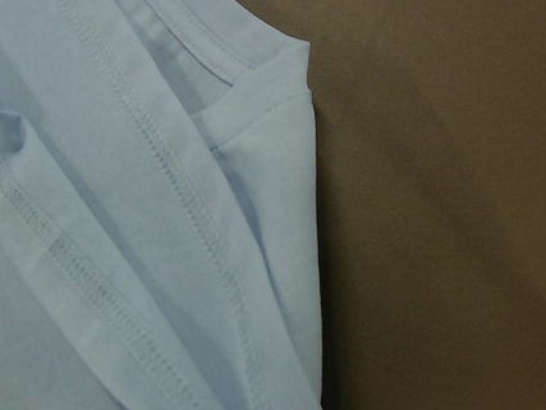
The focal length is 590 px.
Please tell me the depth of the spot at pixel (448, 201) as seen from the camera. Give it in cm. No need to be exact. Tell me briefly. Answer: Its depth is about 21 centimeters.
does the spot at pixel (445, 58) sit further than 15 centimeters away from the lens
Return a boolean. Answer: True
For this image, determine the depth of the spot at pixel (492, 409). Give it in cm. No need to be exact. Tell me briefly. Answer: Roughly 20 centimeters from the viewpoint.
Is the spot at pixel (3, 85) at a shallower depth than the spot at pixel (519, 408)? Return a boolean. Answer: False
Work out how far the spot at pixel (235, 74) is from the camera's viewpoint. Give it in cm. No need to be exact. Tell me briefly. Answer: The depth is 22 centimeters.
